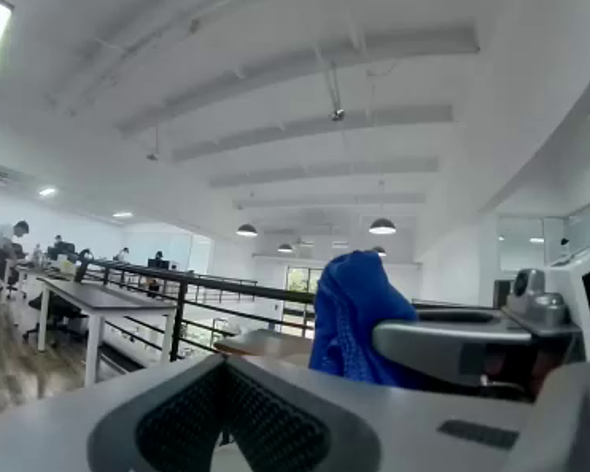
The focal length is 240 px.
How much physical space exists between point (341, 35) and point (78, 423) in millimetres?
3286

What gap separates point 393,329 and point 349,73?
3463 mm

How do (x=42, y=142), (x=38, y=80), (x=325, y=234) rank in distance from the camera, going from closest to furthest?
(x=38, y=80) → (x=42, y=142) → (x=325, y=234)

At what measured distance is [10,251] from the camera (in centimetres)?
176.1

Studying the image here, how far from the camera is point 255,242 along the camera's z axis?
6.107 metres

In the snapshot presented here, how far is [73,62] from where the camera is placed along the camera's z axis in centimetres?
172.8

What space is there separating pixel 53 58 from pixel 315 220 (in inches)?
242.67

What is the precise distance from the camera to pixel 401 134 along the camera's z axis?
391.0 cm

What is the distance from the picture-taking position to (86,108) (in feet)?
8.277

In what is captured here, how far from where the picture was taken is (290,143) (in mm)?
4348

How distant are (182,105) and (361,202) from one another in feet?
14.367

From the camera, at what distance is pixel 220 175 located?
17.838ft

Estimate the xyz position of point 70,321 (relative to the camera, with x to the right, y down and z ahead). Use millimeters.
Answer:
(-2520, 1039, 1894)

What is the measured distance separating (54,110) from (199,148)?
9.036 feet

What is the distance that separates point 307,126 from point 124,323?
4.067m

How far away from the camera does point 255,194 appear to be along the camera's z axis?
19.839 feet

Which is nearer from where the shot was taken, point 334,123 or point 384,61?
point 384,61

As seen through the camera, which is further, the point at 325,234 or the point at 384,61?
the point at 325,234

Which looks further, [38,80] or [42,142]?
[42,142]

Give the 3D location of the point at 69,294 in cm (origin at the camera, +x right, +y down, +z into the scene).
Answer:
(-162.1, 45.0, 122.7)

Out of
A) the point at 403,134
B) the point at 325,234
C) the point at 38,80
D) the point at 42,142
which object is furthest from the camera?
the point at 325,234

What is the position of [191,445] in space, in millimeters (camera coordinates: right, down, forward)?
(-32, 78, 65)

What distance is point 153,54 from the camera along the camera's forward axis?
198.5 centimetres
